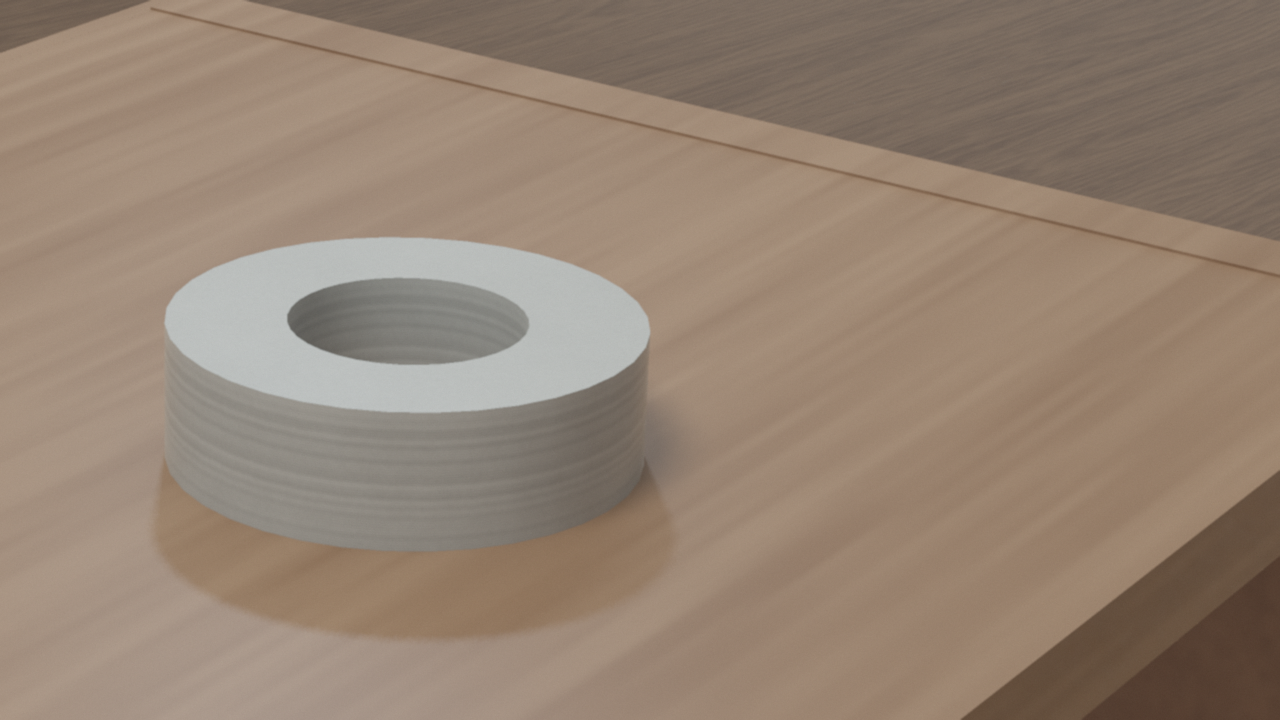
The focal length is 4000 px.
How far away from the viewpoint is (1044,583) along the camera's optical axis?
1.655ft

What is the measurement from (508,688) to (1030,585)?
0.242 ft

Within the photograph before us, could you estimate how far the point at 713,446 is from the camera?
54.1cm

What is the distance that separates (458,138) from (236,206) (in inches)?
1.98

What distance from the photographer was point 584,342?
523mm

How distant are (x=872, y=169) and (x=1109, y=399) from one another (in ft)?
0.326

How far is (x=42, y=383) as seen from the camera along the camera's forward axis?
0.551 m

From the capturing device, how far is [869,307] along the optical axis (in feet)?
1.947

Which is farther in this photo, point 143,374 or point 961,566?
point 143,374

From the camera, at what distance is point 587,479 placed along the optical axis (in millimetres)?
513

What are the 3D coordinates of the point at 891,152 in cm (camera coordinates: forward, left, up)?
(66.0, -4.1, 3.4)

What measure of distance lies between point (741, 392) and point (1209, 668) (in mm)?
120

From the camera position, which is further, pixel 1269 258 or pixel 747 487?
pixel 1269 258

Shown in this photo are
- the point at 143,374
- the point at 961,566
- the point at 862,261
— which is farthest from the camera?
the point at 862,261

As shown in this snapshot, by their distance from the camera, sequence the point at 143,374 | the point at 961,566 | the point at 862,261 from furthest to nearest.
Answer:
the point at 862,261, the point at 143,374, the point at 961,566

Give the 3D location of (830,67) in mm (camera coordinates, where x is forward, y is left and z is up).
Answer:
(3970, -189, 290)

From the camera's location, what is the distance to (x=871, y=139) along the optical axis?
12.348 feet

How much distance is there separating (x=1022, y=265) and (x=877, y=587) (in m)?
0.124

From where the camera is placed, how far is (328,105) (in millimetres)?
671

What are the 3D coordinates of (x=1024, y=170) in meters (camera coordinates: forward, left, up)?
(3.699, -0.356, 0.175)

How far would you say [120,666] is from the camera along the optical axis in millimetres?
471

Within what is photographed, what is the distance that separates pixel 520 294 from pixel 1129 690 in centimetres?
16.0

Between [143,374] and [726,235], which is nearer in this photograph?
[143,374]
